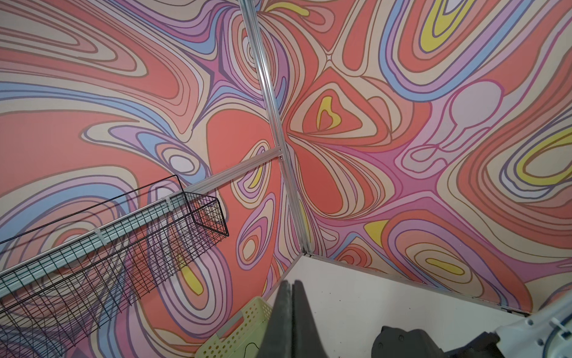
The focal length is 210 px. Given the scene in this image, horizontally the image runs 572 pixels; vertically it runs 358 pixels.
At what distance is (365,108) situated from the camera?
0.59 m

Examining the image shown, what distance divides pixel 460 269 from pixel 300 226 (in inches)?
22.02

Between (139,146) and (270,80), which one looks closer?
(139,146)

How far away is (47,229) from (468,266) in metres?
0.99

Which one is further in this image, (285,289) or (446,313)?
(446,313)

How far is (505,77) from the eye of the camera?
15.96 inches

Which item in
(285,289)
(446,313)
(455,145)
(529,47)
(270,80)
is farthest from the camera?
(270,80)

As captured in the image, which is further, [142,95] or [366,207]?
[366,207]

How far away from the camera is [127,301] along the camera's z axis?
1.562 feet

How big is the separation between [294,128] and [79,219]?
2.045ft

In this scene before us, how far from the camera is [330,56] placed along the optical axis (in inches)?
23.52

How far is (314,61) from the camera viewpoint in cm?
63.4

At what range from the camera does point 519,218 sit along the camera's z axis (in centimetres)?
47.0

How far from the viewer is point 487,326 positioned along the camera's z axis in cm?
48.7

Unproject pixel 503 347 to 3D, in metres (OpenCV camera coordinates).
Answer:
(0.240, 0.174, 0.222)

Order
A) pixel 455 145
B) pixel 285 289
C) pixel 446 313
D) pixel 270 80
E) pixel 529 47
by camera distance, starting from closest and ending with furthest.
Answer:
1. pixel 285 289
2. pixel 529 47
3. pixel 455 145
4. pixel 446 313
5. pixel 270 80

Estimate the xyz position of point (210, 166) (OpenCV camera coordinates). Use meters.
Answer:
(-0.231, -0.036, 0.631)

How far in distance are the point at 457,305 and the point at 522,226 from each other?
24.6 cm

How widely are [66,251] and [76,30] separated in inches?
15.99

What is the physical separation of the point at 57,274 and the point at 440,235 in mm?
906

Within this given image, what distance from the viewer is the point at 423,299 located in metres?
0.59

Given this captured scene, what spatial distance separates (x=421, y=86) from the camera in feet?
1.62

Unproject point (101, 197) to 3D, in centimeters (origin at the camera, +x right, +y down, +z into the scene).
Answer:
(-39.5, 3.6, 44.7)
